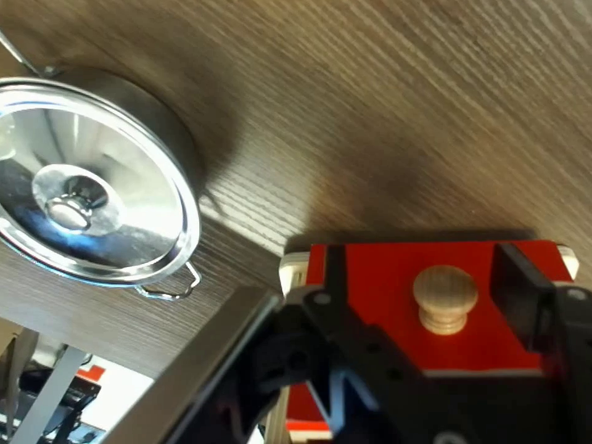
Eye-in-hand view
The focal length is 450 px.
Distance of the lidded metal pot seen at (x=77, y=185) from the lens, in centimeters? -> Roughly 18.3 centimeters from the viewpoint.
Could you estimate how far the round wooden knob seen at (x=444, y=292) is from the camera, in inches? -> It's 7.0 inches away.
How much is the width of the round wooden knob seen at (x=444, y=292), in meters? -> That'd be about 0.024 meters.
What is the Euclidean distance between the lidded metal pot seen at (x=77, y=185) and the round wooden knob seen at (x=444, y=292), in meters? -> approx 0.153 meters
